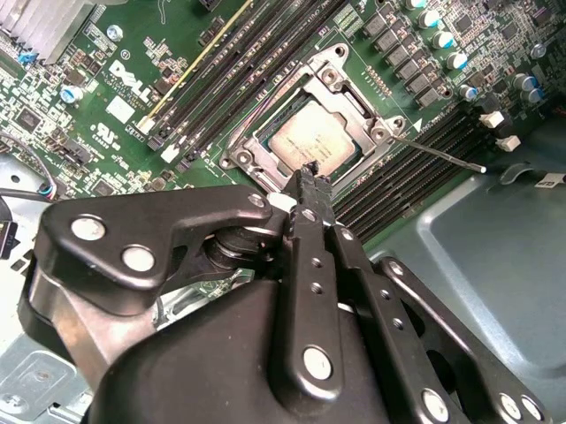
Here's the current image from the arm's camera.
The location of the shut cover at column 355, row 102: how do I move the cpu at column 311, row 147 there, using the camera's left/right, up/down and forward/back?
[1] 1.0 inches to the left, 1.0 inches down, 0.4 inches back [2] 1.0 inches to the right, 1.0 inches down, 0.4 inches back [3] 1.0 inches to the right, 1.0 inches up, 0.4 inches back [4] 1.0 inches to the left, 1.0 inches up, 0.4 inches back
3
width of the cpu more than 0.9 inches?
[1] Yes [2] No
1
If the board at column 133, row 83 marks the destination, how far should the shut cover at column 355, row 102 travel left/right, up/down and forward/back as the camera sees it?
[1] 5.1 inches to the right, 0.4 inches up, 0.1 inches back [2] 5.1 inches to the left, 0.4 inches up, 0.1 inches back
2
